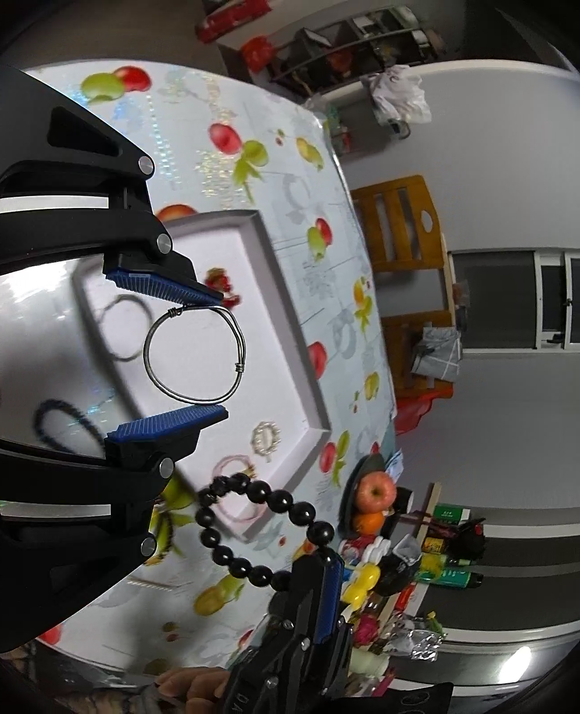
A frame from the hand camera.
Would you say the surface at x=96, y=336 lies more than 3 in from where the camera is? yes
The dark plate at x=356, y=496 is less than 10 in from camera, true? no
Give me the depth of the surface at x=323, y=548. ~4.7 in
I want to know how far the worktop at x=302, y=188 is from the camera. ~15.1 in
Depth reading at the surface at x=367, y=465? ~20.6 in
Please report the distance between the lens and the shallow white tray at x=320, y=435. ~14.4 in
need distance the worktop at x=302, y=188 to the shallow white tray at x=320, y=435 ~15.0 in
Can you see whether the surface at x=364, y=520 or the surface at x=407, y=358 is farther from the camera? the surface at x=407, y=358
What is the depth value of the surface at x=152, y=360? ~8.2 in
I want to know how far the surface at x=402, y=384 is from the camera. ~49.1 in
